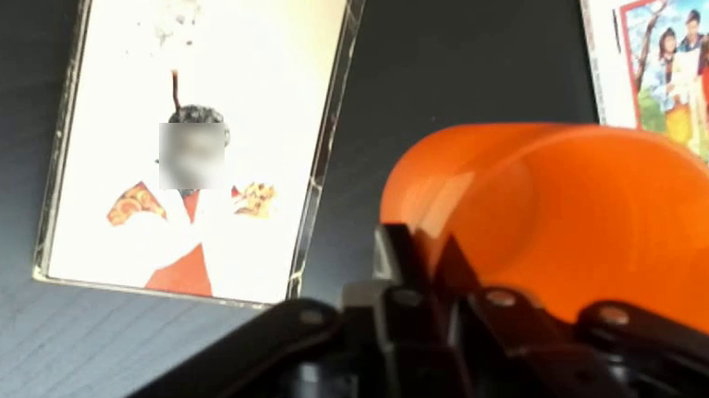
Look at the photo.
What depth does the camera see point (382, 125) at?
0.313 meters

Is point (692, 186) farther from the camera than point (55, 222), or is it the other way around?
point (55, 222)

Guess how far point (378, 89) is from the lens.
0.309 meters

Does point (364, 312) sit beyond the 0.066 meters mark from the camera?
yes

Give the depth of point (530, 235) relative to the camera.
0.228 meters

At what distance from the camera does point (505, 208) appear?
0.229 meters

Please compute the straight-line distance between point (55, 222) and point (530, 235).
0.180 meters

